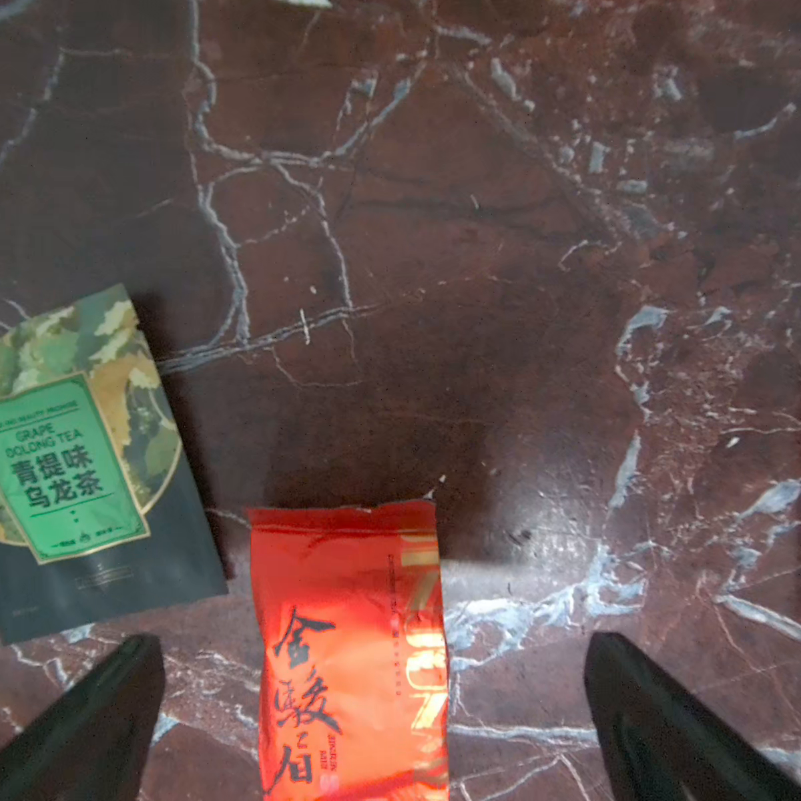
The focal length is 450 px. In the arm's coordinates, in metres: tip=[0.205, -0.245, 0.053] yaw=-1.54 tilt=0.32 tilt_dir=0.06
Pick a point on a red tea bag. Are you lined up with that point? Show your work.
Red tea bag: pixel (344, 569)
Spot straight below the gripper: (374, 577)
Error right in the image ≈ -0.009 m
Error up in the image ≈ 0.002 m
Image right, in the arm's axes = (cos(yaw), sin(yaw)) = (cos(-1.54), sin(-1.54)) = (0.031, -1.000)
Image up, in the arm's axes = (-sin(yaw), cos(yaw)) = (1.000, 0.031)
Move = error right * image right + error up * image up = -0.009 * (0.031, -1.000) + 0.002 * (1.000, 0.031) = (0.002, 0.009) m
Target = tip + move = (0.205, -0.245) + (0.002, 0.009) = (0.207, -0.236) m
Length of the move = sqrt(0.002^2 + 0.009^2) = 0.009 m
Lined up (within 0.02 m)? 0.009 < 0.02, so yes
